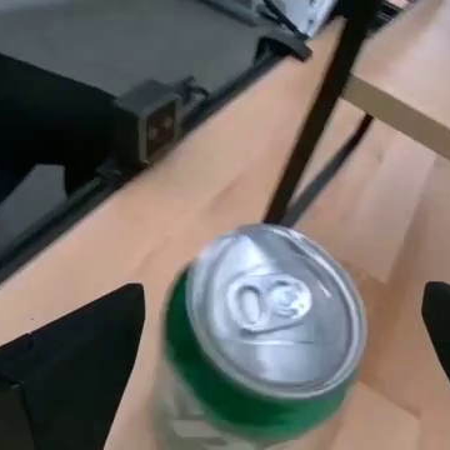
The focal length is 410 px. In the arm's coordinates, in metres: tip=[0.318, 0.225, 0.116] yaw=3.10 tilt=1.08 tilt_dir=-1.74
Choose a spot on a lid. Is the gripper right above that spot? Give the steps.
Lid: at (274, 301)
Where the gripper would land: (279, 313)
Gap right in the picture: about -0.001 m
Gap up in the picture: about 0.004 m
Picture right, in the arm's axes = (cos(yaw), sin(yaw)) = (cos(3.10), sin(3.10)) = (-0.999, 0.042)
Picture up, in the arm's axes = (-sin(yaw), cos(yaw)) = (-0.042, -0.999)
Move = gap right * picture right + gap up * picture up = -0.001 * (-0.999, 0.042) + 0.004 * (-0.042, -0.999) = (0.001, -0.004) m
New position = tip + move = (0.318, 0.225) + (0.001, -0.004) = (0.319, 0.221) m
Length of the move = sqrt(0.001^2 + (-0.004)^2) = 0.004 m
Lined up (within 0.02 m)? 0.004 < 0.02, so yes
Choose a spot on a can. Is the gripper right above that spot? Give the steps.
Can: at (263, 343)
Where the gripper would land: (279, 313)
Gap right in the picture: about -0.005 m
Gap up in the picture: about -0.009 m
Picture right, in the arm's axes = (cos(yaw), sin(yaw)) = (cos(3.10), sin(3.10)) = (-0.999, 0.042)
Picture up, in the arm's axes = (-sin(yaw), cos(yaw)) = (-0.042, -0.999)
Move = gap right * picture right + gap up * picture up = -0.005 * (-0.999, 0.042) + (-0.009) * (-0.042, -0.999) = (0.005, 0.009) m
New position = tip + move = (0.318, 0.225) + (0.005, 0.009) = (0.323, 0.234) m
Length of the move = sqrt(0.005^2 + 0.009^2) = 0.010 m
Lined up (within 0.02 m)? 0.010 < 0.02, so yes
